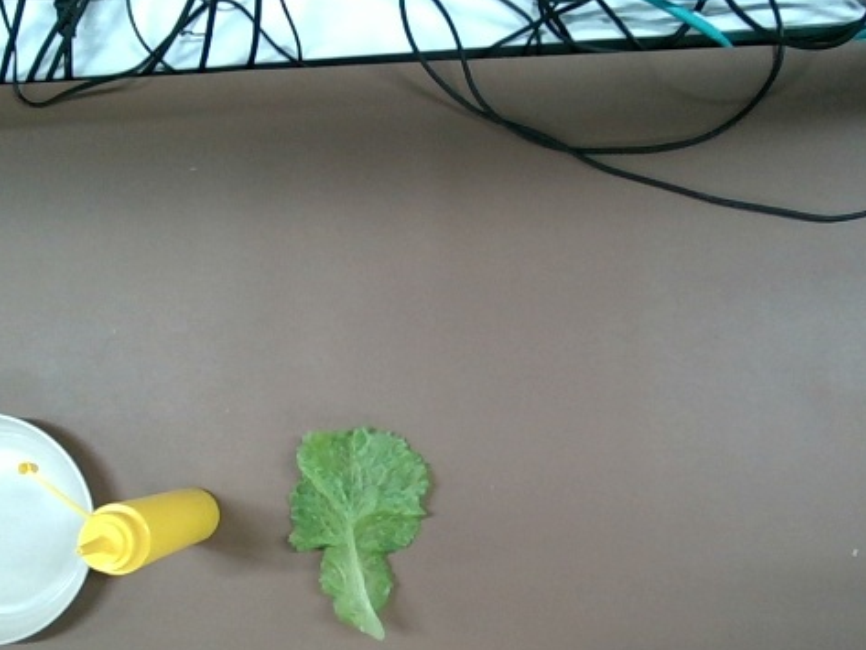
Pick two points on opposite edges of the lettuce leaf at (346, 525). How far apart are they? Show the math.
Real span ≈ 14.0 cm
Endpoints: (324, 592), (379, 430)
Span in pixels = √((379 − 324)² + (592 − 430)²) = 171 px
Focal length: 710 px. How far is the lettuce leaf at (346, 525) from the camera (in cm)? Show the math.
Distance from the camera = focal length × real span ÷ span in pixels = 710 × 14.0 ÷ 171 = 58.1 cm
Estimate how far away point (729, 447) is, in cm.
57.6
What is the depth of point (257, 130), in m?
0.60
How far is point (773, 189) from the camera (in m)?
0.57
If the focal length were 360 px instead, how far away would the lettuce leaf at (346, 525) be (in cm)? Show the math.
Distance from the camera = focal length × real span ÷ span in pixels = 360 × 14.0 ÷ 171 = 29.5 cm
